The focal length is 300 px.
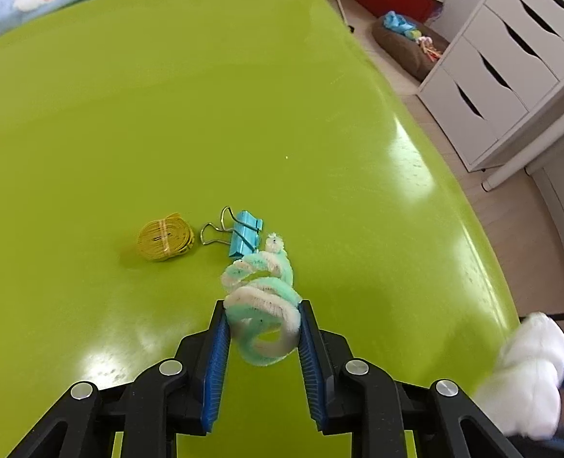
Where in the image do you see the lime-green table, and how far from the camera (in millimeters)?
[163,104], 192 millimeters

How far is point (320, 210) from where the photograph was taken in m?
0.19

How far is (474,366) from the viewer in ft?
0.56

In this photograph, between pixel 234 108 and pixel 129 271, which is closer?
pixel 129 271

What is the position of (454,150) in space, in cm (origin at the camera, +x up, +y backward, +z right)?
(27.3, -87.6, 59.5)

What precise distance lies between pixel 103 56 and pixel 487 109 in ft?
3.15

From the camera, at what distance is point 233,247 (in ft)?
0.51

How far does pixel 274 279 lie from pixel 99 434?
3.19 inches

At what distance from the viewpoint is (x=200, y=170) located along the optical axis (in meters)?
0.18

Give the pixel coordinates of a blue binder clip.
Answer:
(244,233)

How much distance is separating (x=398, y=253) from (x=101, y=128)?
0.730 feet

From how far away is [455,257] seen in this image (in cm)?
20.3

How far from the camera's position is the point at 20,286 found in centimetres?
12.1

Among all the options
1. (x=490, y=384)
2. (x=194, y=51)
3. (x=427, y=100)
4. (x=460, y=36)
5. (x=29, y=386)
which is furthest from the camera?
(x=427, y=100)

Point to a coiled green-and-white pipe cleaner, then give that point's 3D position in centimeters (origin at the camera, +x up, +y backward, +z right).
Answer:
(260, 293), at (-2.3, -10.4, -0.8)

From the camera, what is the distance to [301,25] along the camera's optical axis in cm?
28.1

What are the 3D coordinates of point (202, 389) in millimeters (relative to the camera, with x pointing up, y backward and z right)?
(-43, -69, -20)

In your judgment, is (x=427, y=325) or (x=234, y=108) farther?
(x=234, y=108)

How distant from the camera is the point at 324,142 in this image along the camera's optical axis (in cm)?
21.2

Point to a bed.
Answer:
(18, 7)

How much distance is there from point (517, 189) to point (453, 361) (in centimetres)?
115.8
